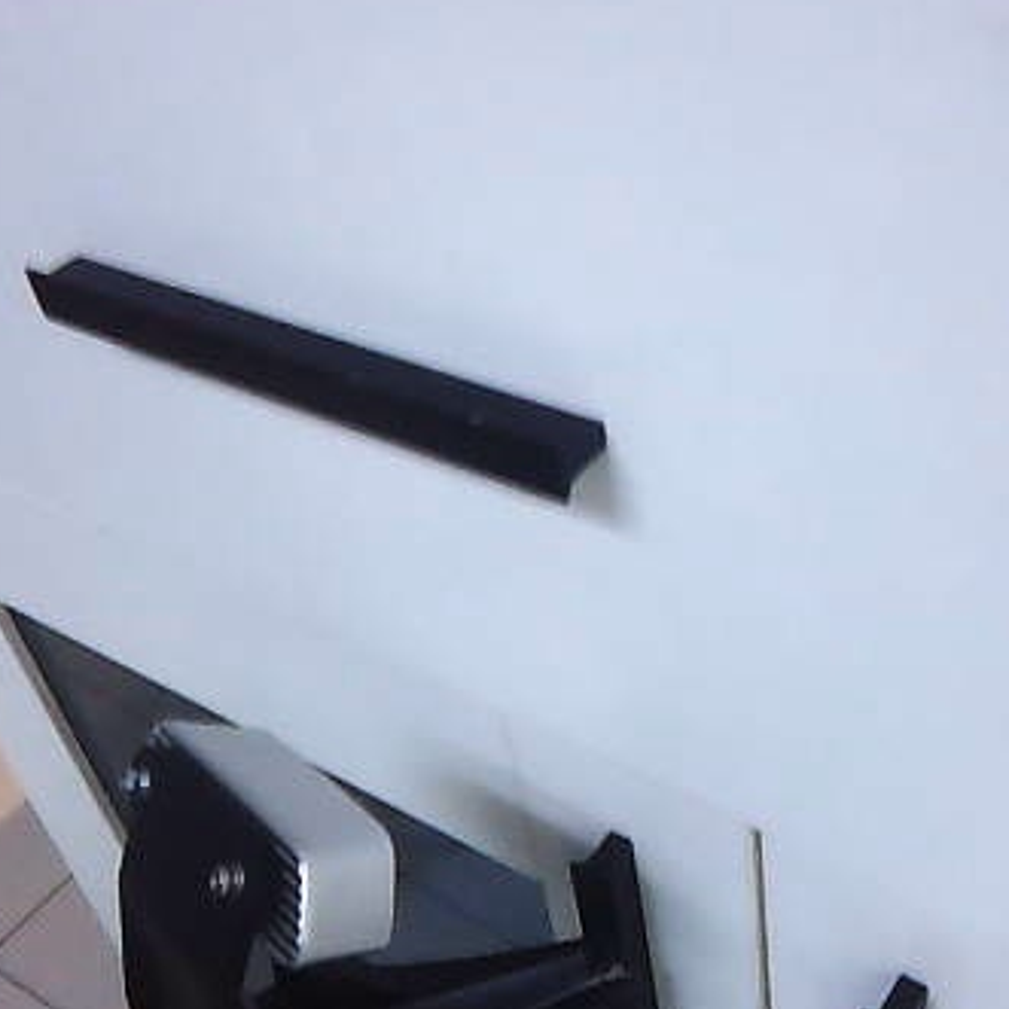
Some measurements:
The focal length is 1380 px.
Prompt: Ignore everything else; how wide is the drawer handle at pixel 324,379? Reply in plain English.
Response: roughly 0.016 meters

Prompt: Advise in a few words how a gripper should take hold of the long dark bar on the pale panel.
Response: Grip it across its narrow width

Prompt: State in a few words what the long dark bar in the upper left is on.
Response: On a pale, flat panel

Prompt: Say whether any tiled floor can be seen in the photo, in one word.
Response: Yes

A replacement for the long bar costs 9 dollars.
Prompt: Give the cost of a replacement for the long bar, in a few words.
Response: 9 dollars

